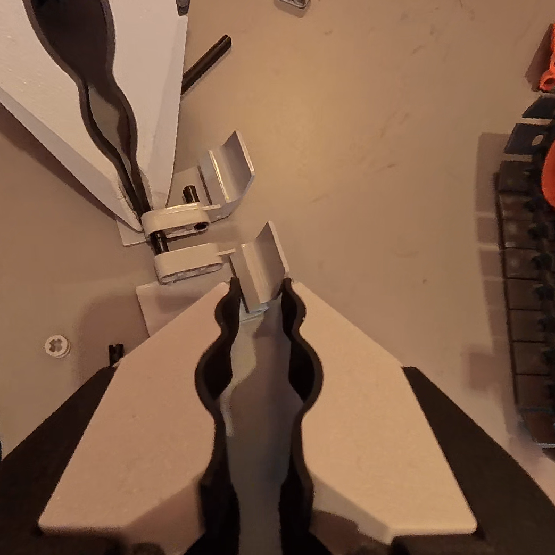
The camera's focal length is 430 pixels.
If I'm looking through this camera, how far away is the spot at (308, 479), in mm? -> Estimated at 67 millimeters.
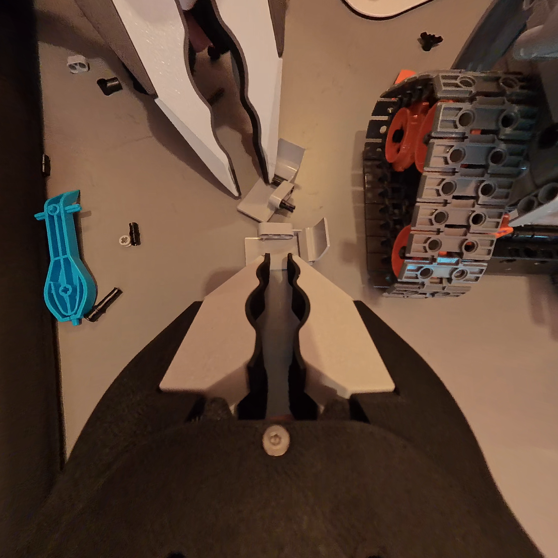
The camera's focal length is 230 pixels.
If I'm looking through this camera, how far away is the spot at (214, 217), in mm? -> Estimated at 166 millimeters.
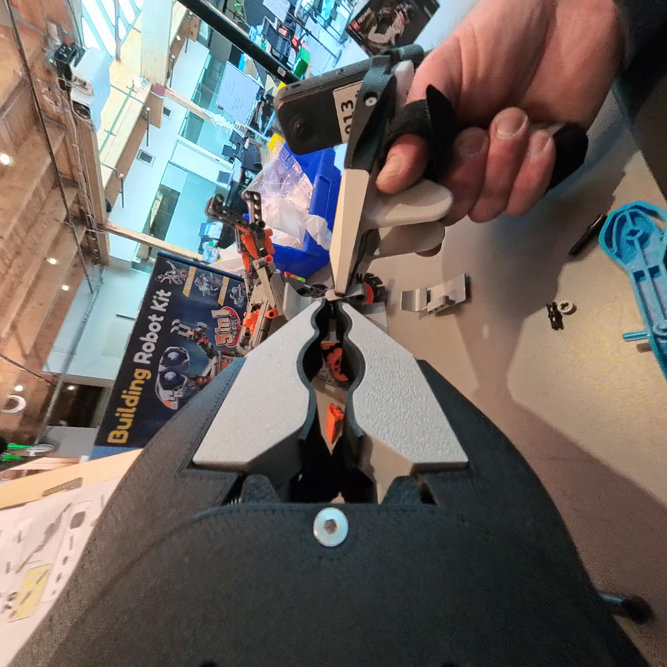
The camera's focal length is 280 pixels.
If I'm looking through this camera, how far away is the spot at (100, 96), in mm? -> Estimated at 3319 millimeters.
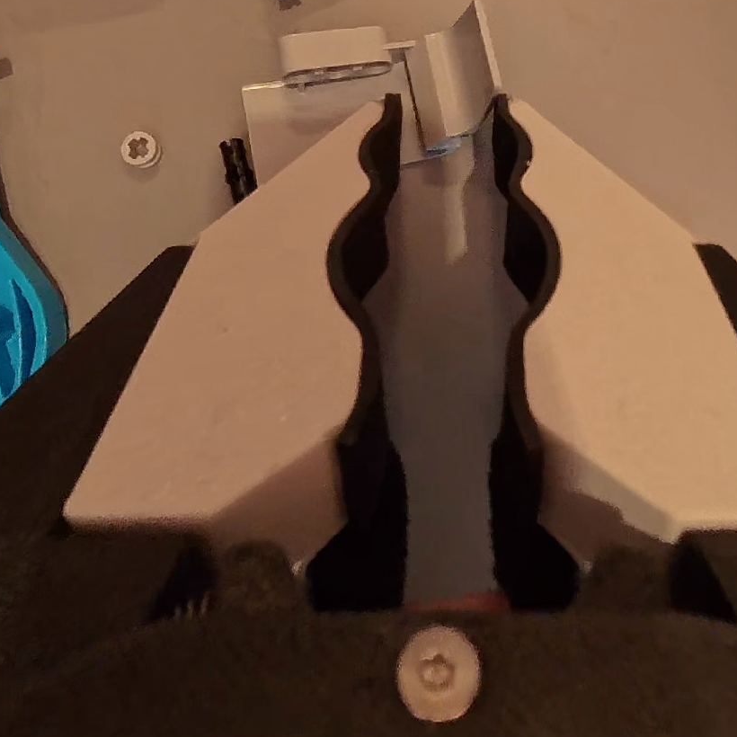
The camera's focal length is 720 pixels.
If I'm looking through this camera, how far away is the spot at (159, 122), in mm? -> Estimated at 156 millimeters.
